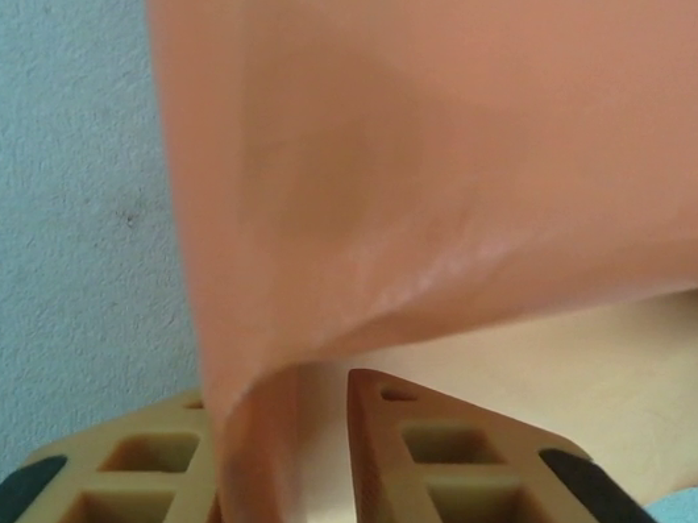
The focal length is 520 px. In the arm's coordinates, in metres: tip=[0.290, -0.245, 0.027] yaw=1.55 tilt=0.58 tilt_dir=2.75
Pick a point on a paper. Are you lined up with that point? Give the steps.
Paper: pixel (431, 119)
Going straight down, the gripper lands at: (287, 382)
Gap right in the picture ≈ 0.031 m
Gap up in the picture ≈ 0.055 m
Picture right, in the arm's axes = (cos(yaw), sin(yaw)) = (cos(1.55), sin(1.55)) = (0.021, 1.000)
Picture up, in the arm's axes = (-sin(yaw), cos(yaw)) = (-1.000, 0.021)
Move = gap right × picture right + gap up × picture up = 0.031 × (0.021, 1.000) + 0.055 × (-1.000, 0.021) = (-0.054, 0.032) m
New position = tip + move = (0.290, -0.245) + (-0.054, 0.032) = (0.236, -0.213) m
Length of the move = √((-0.054)² + 0.032²) = 0.063 m
Lined up (within 0.02 m)? 0.063 ≥ 0.02, so no
